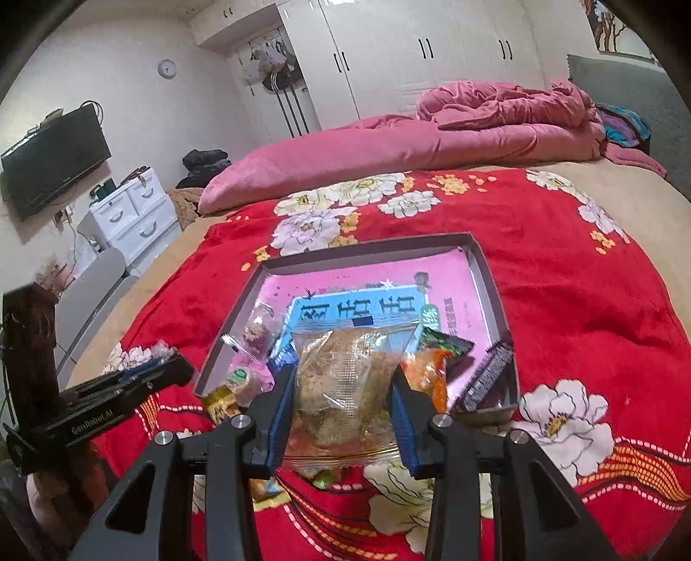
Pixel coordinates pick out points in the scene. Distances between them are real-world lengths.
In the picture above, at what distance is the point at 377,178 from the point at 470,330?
42.6 centimetres

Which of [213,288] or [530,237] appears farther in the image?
[213,288]

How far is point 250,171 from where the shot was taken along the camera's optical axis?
27.33 inches

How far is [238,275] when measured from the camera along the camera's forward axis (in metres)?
0.430

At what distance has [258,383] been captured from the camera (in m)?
0.246

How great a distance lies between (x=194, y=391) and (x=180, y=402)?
48mm

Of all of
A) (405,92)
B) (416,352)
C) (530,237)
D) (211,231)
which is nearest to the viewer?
(416,352)

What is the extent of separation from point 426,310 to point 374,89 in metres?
2.543

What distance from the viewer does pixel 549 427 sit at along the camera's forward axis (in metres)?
0.140

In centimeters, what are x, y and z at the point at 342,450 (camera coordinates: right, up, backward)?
(0.0, -6.1, -9.7)

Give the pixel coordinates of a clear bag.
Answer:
[345,379]

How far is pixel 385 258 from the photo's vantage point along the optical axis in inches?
13.47

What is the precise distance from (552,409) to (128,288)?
4.941ft

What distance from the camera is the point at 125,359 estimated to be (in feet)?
1.140

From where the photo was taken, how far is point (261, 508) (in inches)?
6.53

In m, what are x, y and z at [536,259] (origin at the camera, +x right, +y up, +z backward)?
(0.235, 0.052, -0.256)

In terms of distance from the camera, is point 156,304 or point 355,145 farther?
point 355,145

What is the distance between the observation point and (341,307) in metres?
0.307
